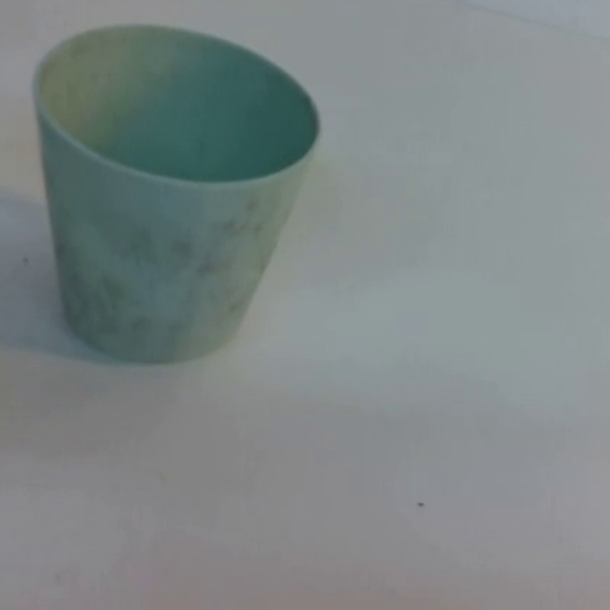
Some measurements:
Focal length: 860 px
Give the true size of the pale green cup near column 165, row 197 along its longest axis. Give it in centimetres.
Roughly 10.6 cm at its longest.
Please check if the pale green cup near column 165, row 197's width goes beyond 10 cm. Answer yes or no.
no
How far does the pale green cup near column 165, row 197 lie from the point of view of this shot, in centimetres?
Approximately 22.6 cm.
